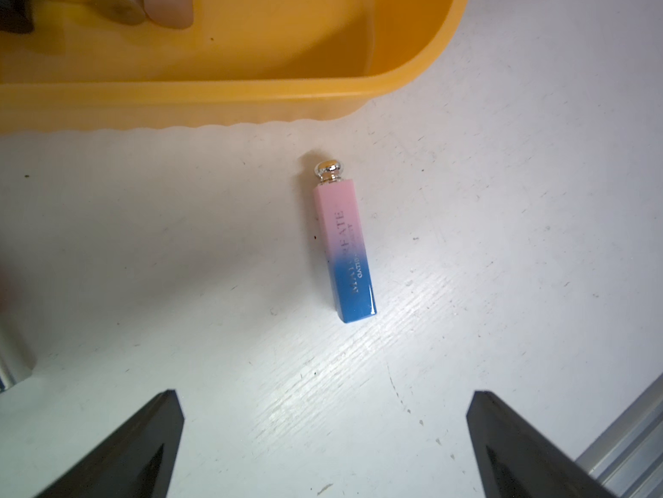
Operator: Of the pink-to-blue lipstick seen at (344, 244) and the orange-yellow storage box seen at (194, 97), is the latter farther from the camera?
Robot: no
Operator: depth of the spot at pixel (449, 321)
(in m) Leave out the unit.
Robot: 0.187
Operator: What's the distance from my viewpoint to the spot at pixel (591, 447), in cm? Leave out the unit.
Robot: 21.9
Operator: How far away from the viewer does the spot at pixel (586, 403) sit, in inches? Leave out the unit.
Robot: 8.5
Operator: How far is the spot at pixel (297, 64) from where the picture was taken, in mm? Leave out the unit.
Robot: 153
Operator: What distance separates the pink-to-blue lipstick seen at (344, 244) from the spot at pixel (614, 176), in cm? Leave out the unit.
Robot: 21.1
